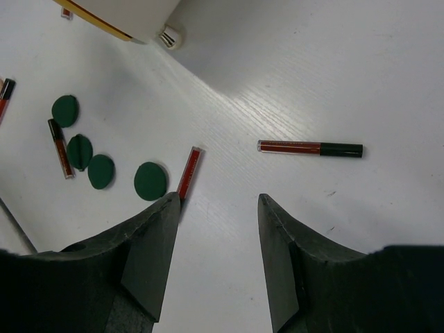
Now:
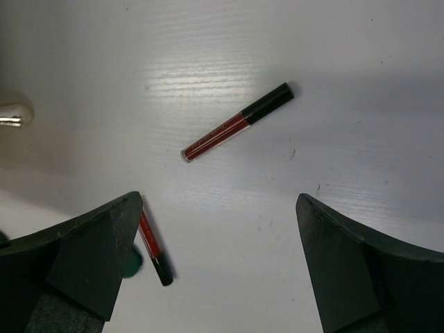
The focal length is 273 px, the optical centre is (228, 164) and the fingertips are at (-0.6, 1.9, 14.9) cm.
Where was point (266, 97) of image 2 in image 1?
[343, 145]
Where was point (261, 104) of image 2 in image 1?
[337, 147]
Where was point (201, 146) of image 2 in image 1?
[276, 146]
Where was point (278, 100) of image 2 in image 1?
[349, 152]
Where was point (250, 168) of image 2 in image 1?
[295, 183]
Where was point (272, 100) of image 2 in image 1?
[346, 150]
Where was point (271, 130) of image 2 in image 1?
[329, 168]
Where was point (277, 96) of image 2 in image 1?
[351, 149]
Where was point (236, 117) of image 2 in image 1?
[313, 144]
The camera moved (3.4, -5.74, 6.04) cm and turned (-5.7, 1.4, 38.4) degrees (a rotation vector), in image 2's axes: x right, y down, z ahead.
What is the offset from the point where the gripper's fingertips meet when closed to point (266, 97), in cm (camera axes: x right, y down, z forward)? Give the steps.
In image 1: (343, 145)
Lens distortion: small
Without the rotation = (343, 145) rotated by (5.7, -1.4, -38.4) degrees = (292, 53)
Disparity in y = 53 − 97 = -44 px
Pixels from centre = 53 − 164 = -111 px
Depth = (focal length × move down − pixels from centre × move ahead) / disparity = (273 × (-5.74) − (-111) × 6.04) / (-44) = (-1567.02 − (-670.44)) / (-44) = -896.58 / (-44) = 20.4 cm
Right of the camera = (x − centre x) × depth / focal length = (266 − 228) × 20.4 / 273 = 2.8 cm
Down from the camera = (y − centre y) × depth / focal length = (97 − 164) × 20.4 / 273 = -5.0 cm
Offset = (right, down, depth) − fingertips = (2.8, -5.0, 20.4) − (-0.6, 1.9, 14.9) = (3.4, -6.9, 5.5) cm
Between the fingers? no
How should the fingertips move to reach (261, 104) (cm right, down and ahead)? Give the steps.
In image 1: (337, 147)
Lens distortion: small
Without the rotation = (337, 147) rotated by (5.7, -1.4, -38.4) degrees = (289, 58)
Disparity in y = 58 − 104 = -46 px
Pixels from centre = 58 − 164 = -106 px
Depth = (focal length × move down − pixels from centre × move ahead) / disparity = (273 × (-5.74) − (-106) × 6.04) / (-46) = (-1567.02 − (-640.24)) / (-46) = -926.78 / (-46) = 20.1 cm
Right of the camera = (x − centre x) × depth / focal length = (261 − 228) × 20.1 / 273 = 2.4 cm
Down from the camera = (y − centre y) × depth / focal length = (104 − 164) × 20.1 / 273 = -4.4 cm
Offset = (right, down, depth) − fingertips = (2.4, -4.4, 20.1) − (-0.6, 1.9, 14.9) = (3.0, -6.3, 5.2) cm
Between the fingers? no
